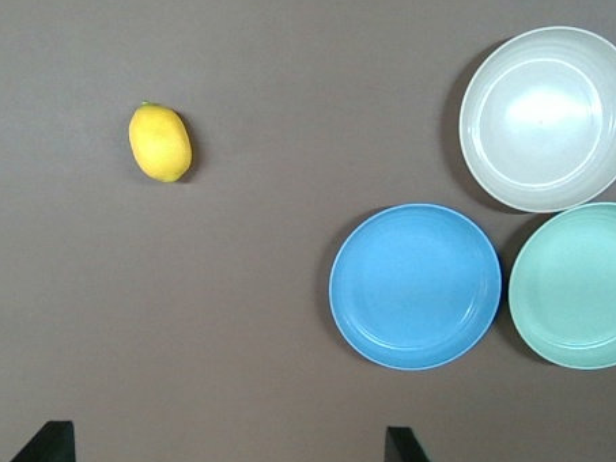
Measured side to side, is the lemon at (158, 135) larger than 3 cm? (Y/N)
Y
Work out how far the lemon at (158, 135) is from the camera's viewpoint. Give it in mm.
Around 551 mm
